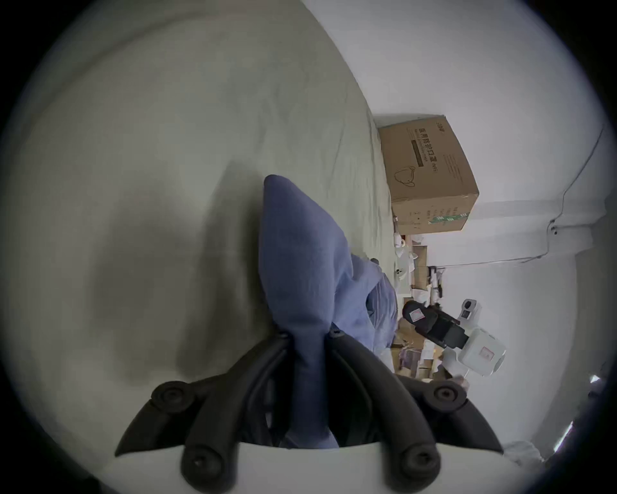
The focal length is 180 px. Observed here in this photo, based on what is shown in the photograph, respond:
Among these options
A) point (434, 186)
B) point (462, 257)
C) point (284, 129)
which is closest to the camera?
point (284, 129)

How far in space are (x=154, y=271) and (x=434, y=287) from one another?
325.1 centimetres

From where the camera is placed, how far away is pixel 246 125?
0.11 m

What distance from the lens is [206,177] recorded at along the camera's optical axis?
0.09m

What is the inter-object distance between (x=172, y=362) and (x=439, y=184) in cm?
106.4

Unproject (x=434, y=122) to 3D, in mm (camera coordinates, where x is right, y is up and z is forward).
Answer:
(800, 798, 795)

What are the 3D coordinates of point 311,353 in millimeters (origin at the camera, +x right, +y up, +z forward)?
(1, -50, 78)

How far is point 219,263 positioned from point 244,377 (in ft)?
0.20

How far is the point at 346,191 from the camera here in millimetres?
279

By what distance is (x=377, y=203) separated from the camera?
0.49 metres

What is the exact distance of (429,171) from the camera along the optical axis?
778mm

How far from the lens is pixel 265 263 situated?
10.2cm

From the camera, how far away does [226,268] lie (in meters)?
0.10

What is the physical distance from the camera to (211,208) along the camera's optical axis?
0.304 ft

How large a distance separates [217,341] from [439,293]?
10.885 feet

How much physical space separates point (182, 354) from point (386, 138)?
1.29 meters

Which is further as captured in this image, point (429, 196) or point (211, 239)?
point (429, 196)

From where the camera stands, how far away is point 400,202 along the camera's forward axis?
0.85 metres

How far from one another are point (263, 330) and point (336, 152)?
261 millimetres

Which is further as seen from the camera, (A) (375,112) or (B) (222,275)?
(A) (375,112)

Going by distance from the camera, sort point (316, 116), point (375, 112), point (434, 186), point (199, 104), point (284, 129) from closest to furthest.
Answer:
point (199, 104)
point (284, 129)
point (316, 116)
point (434, 186)
point (375, 112)

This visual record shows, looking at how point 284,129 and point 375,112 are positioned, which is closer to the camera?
point 284,129

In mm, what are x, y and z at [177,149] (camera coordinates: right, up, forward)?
(-70, 52, 72)
